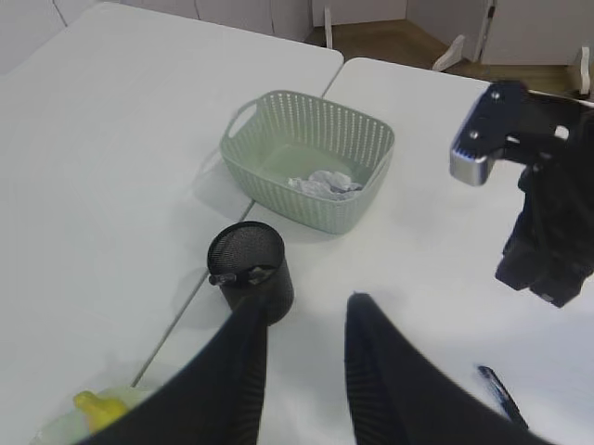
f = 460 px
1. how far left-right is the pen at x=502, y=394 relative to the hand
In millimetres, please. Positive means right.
+203
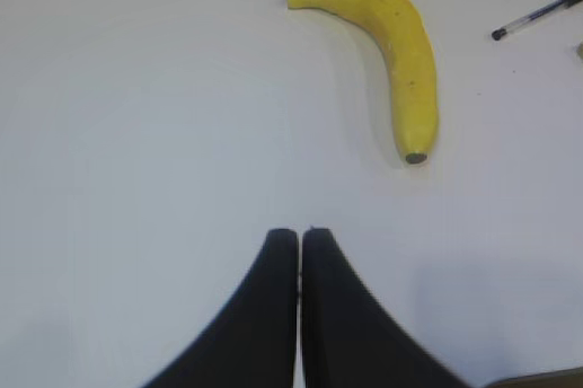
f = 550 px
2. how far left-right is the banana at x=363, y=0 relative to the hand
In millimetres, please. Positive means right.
+58
